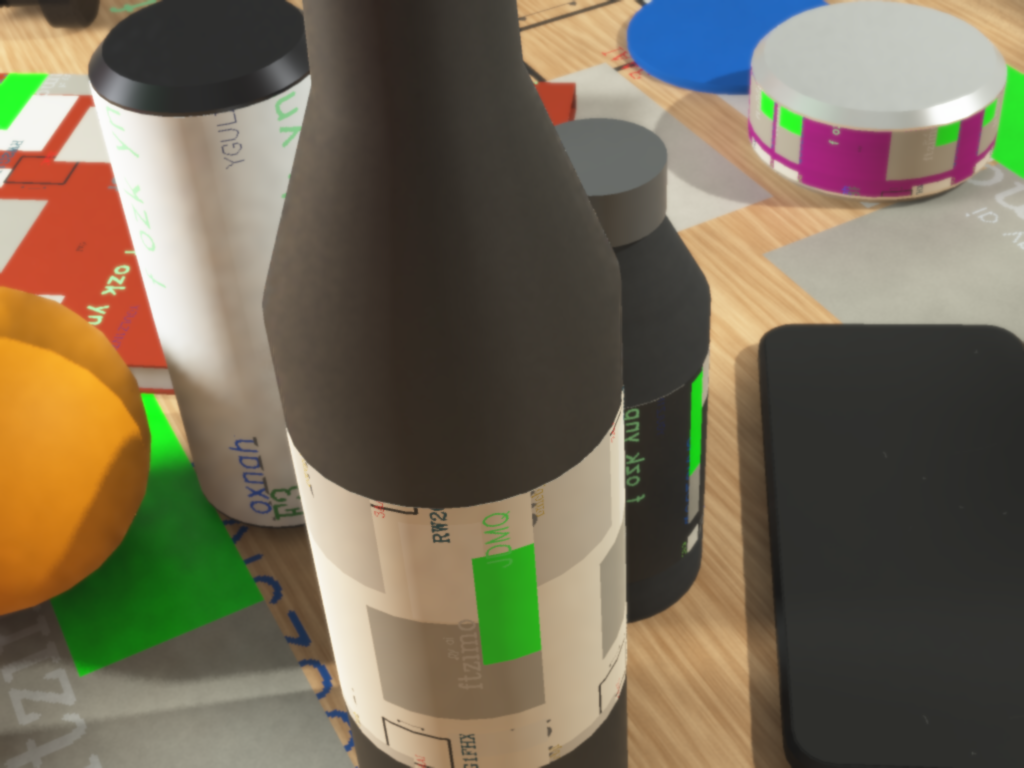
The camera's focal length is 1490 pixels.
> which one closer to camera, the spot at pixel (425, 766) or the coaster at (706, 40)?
The spot at pixel (425, 766)
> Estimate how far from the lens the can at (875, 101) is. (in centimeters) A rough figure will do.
Roughly 48 cm
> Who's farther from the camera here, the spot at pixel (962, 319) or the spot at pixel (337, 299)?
The spot at pixel (962, 319)
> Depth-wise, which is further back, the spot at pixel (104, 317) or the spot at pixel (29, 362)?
The spot at pixel (104, 317)
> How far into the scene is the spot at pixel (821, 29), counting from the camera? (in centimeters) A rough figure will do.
Roughly 52 cm
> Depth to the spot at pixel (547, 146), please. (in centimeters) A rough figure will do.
Roughly 23 cm
